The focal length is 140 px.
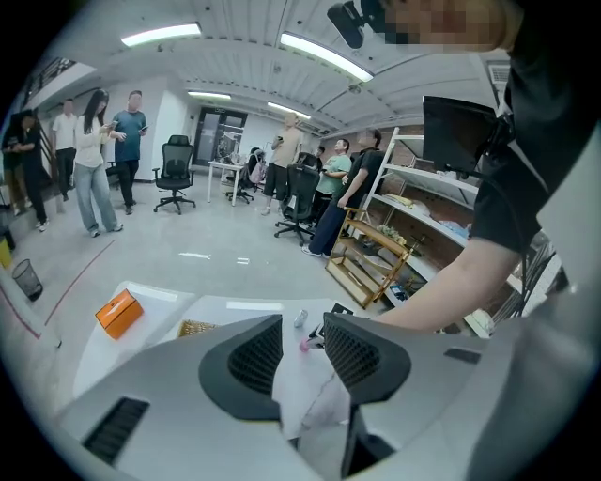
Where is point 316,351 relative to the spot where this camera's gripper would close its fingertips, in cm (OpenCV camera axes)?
(4.5, 34.4, 33.2)

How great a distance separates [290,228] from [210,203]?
1674mm

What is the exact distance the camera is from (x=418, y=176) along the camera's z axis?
3.968 feet

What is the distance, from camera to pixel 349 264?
173.4 cm

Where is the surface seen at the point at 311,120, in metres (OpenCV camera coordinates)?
(0.278, -3.878, 3.670)

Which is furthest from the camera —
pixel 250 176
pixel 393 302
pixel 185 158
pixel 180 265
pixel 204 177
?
pixel 204 177

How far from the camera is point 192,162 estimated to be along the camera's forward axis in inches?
163.92

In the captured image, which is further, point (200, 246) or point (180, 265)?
point (200, 246)

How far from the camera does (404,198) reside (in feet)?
4.86

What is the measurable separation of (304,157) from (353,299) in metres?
1.70

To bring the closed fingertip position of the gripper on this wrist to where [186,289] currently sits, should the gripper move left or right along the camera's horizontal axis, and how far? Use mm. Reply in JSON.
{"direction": "left", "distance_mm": 895}

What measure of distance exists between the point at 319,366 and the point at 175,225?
83.02 inches

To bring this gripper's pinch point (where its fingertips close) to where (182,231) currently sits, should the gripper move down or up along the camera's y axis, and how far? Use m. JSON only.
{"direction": "up", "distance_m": 0.192}

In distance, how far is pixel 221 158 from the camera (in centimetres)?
225.2

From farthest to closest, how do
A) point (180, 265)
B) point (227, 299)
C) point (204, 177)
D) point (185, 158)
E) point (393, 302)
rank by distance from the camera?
point (204, 177), point (185, 158), point (393, 302), point (180, 265), point (227, 299)

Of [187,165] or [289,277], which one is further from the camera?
[187,165]

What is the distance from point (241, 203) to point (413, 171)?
3.00m

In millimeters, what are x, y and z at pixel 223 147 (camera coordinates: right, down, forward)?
(-1457, -1746, 2117)

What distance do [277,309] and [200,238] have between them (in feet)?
4.77

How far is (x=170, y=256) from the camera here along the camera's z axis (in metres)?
1.06

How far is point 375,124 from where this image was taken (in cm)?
227.0

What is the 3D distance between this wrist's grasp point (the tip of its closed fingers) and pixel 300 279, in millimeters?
1355

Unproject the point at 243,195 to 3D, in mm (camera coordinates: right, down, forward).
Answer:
(-1360, -1091, 3057)

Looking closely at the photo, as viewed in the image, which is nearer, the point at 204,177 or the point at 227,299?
the point at 227,299

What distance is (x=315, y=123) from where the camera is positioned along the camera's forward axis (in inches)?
147.10

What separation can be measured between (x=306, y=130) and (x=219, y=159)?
3.53m

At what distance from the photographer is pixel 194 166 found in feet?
13.98
